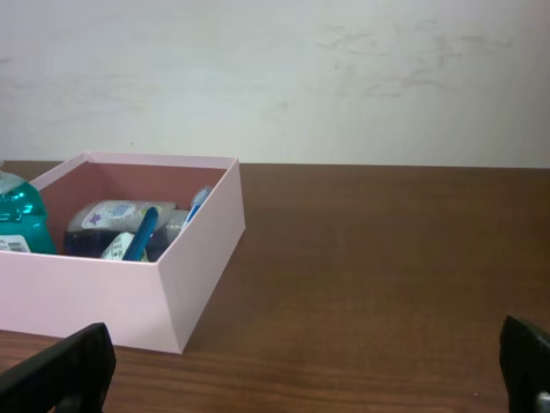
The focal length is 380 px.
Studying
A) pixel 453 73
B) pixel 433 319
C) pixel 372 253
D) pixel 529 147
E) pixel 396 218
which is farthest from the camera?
pixel 529 147

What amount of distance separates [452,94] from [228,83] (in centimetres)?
33.8

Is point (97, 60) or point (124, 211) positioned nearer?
point (124, 211)

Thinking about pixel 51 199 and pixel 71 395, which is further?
pixel 51 199

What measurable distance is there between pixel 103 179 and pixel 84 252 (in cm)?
10.3

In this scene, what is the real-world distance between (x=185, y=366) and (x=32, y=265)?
0.134m

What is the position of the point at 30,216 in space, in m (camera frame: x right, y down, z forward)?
(-0.183, 0.008, 0.288)

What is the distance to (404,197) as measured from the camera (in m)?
0.514

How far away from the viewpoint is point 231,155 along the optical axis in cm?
64.1

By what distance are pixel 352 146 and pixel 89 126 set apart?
445 millimetres

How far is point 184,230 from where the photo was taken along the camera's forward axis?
0.294 meters

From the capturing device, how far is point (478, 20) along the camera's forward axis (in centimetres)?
48.9

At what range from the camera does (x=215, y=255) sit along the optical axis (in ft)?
1.204

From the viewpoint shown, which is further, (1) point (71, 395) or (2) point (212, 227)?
(2) point (212, 227)

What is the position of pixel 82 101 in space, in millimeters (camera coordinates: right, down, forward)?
(-315, -173, 627)

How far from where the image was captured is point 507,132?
557 millimetres

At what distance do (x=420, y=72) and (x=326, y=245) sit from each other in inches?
11.96

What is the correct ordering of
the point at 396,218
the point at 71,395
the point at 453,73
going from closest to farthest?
the point at 71,395, the point at 396,218, the point at 453,73

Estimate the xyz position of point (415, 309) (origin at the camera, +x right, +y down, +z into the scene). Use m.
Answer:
(0.126, 0.092, 0.329)

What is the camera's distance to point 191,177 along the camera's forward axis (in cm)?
43.9

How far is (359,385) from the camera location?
0.268 metres

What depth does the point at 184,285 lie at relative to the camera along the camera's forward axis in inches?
11.84

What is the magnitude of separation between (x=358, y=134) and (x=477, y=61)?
0.195 m
